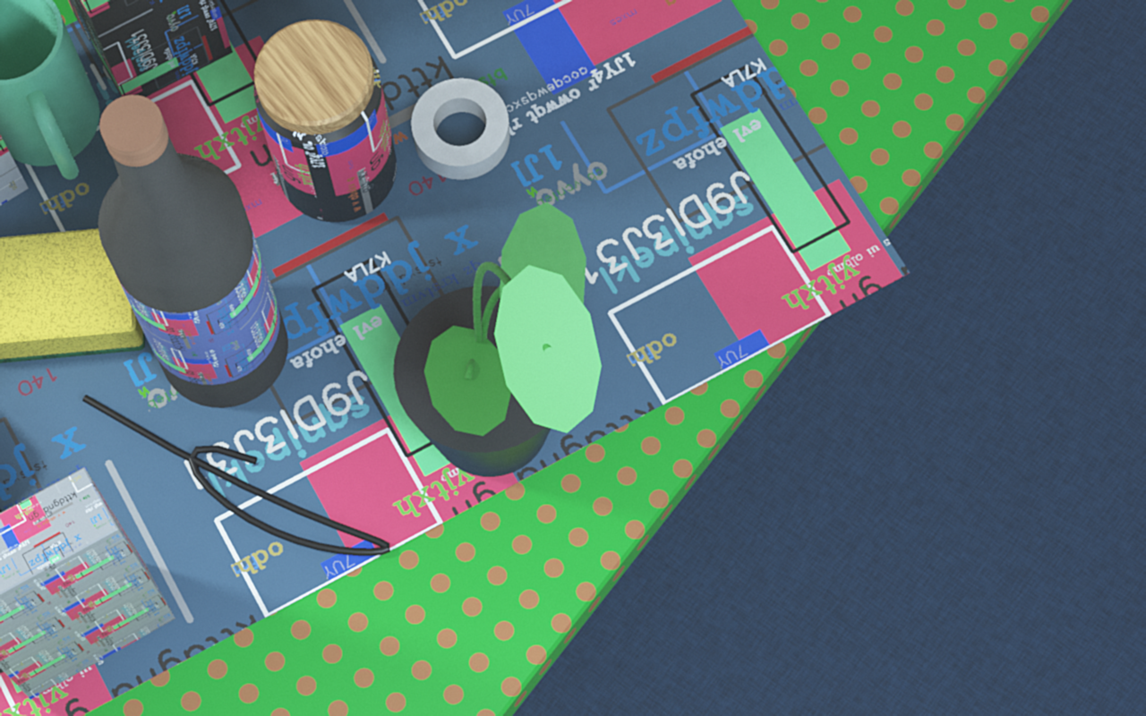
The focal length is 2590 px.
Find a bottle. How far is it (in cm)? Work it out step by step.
Location: (188, 262)
Opposite edges: (119, 280), (247, 219)
Size in the image = √((247 - 119)² + (280 - 219)²) = 142 px
Actual size ≈ 7.3 cm
Depth = focal length × actual size / size in the image = 2590 × 7.3 / 142 = 133.1 cm
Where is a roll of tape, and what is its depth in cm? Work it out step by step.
Location: (448, 104)
Opposite edges: (460, 79), (460, 179)
Size in the image = 179 - 79 = 100 px
Actual size ≈ 6.2 cm
Depth = focal length × actual size / size in the image = 2590 × 6.2 / 100 = 160.6 cm
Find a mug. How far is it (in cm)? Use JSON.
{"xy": [45, 97], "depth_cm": 149.0}
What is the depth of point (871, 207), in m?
1.544
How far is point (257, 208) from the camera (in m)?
1.551
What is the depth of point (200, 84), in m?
1.581
